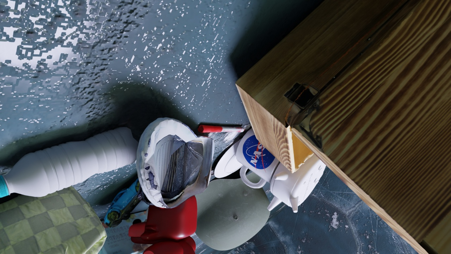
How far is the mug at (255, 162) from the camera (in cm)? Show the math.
Edge pixels: (238, 143), (270, 181)
Real size parallel to the image plane ~ 10.2 cm
Size in pixels = sqrt((270 - 238)**2 + (181 - 143)**2) = 50 px
Focal length ~ 320 px
Distance from the camera = focal length * real size / size in pixels = 320 * 10.2 / 50 = 65.3 cm
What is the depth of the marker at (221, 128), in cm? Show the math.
Edge pixels: (197, 128), (244, 130)
Real size parallel to the image plane ~ 8.1 cm
Size in pixels = sqrt((244 - 197)**2 + (130 - 128)**2) = 47 px
Distance from the camera = focal length * real size / size in pixels = 320 * 8.1 / 47 = 55.1 cm
